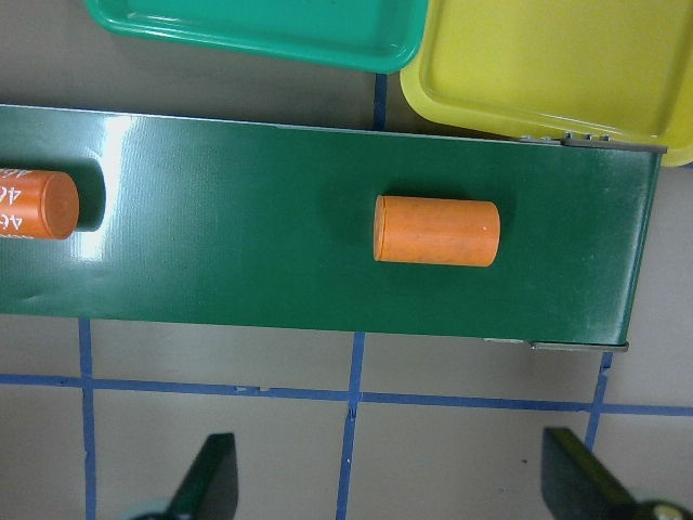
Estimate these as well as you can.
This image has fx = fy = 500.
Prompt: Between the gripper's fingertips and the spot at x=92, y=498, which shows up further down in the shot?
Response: the spot at x=92, y=498

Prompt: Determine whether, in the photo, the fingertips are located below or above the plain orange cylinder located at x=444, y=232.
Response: below

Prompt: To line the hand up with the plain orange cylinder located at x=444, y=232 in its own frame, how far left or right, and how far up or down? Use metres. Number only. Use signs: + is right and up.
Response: +0.051, +0.056

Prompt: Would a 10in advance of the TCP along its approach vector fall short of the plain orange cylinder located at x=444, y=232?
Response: no

